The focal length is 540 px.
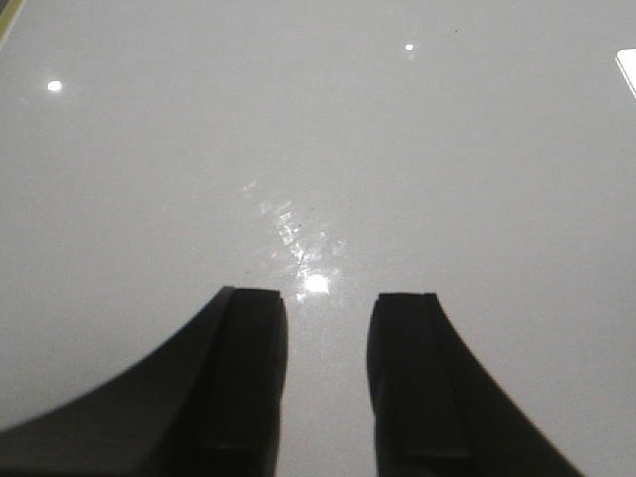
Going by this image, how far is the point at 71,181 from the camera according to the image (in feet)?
1.487

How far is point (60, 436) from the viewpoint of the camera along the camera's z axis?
0.222ft

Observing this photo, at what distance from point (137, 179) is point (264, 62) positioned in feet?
0.564

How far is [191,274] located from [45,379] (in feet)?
0.359

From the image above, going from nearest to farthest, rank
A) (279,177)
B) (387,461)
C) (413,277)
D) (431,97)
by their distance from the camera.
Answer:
(387,461) → (413,277) → (279,177) → (431,97)

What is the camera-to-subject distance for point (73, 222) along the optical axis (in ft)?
1.406

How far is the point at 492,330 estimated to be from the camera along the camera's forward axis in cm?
34.8

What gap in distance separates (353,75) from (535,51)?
6.79 inches

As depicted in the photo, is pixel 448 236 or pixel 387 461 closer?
pixel 387 461

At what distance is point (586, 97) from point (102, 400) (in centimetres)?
48.5

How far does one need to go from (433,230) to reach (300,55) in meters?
0.240

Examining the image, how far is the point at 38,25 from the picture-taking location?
1.945 ft

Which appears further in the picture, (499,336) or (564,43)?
(564,43)

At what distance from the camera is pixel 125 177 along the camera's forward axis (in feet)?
1.481

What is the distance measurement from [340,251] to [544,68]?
0.268m

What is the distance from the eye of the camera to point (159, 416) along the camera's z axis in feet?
0.238

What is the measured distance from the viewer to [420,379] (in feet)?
0.288

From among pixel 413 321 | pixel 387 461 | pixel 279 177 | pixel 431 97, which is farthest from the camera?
pixel 431 97

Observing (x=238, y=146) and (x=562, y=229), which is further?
(x=238, y=146)

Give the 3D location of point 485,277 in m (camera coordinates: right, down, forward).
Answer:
(0.113, 0.026, 0.370)

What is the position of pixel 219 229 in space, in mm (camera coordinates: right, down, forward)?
(-74, -7, 412)

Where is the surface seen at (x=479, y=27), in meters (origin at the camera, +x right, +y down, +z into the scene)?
(0.160, -0.209, 0.527)

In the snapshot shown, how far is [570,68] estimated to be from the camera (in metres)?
0.482
